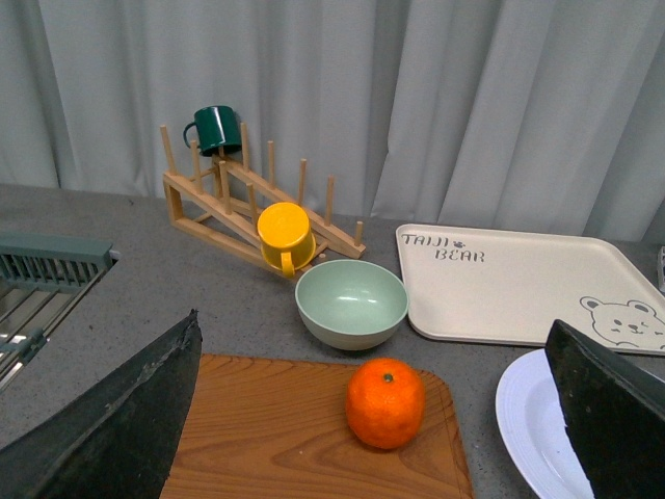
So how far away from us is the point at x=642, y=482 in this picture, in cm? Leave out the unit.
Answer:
7.2
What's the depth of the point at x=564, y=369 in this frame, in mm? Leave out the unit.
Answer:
91
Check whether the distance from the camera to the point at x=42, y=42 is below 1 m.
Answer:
yes
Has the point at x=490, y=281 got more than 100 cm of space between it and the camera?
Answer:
no
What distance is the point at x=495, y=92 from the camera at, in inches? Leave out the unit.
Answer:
24.7
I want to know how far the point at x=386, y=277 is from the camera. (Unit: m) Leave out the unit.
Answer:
0.535
